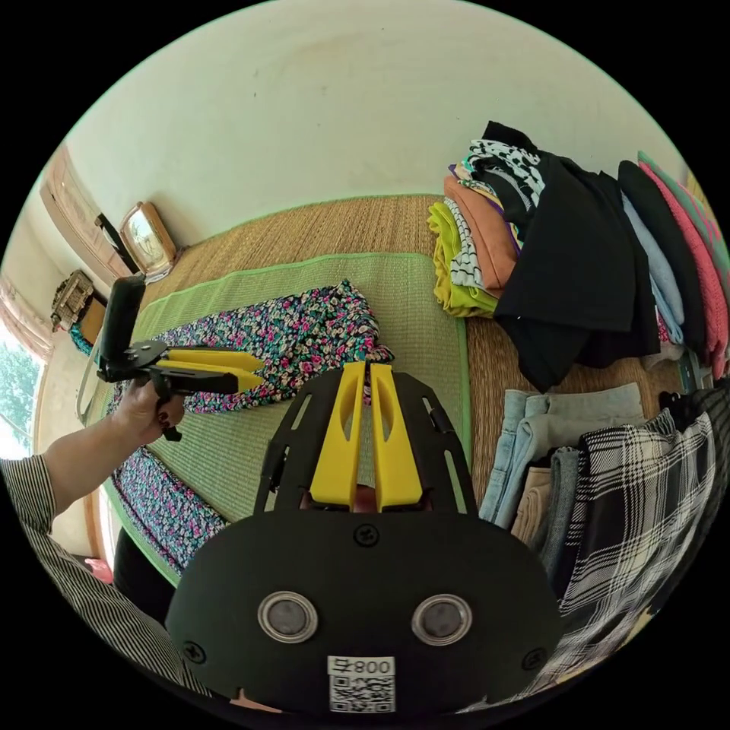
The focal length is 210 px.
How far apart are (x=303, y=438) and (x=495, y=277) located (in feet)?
0.730

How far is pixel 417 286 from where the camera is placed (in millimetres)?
315

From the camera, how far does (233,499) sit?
24.4cm

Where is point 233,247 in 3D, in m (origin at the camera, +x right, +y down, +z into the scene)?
(-0.379, -0.355, 0.479)

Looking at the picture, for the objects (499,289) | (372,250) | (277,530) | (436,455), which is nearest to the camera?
(277,530)

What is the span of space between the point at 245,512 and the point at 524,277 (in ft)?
1.350

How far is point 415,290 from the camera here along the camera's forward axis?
0.313 m

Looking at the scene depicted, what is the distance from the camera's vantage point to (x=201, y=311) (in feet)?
1.319

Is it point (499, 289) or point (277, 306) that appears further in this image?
point (277, 306)

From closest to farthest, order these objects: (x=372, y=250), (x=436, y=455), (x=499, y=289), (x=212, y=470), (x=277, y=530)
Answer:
(x=277, y=530) → (x=436, y=455) → (x=499, y=289) → (x=212, y=470) → (x=372, y=250)

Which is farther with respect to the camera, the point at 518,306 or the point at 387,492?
the point at 518,306

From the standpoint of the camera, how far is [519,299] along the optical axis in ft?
0.441

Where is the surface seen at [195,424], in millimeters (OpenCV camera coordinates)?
(-302, 91, 301)

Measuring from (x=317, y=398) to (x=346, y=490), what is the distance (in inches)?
1.70

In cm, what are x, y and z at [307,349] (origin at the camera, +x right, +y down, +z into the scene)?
(-8.2, -3.3, 28.9)

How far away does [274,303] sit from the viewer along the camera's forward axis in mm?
344

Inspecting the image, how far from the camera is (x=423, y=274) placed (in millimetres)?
322

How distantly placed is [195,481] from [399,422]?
1.265 feet

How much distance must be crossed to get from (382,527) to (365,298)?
1.038 ft

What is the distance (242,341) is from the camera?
33.7 cm

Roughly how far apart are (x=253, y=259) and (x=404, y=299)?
376 mm

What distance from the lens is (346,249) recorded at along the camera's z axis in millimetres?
375
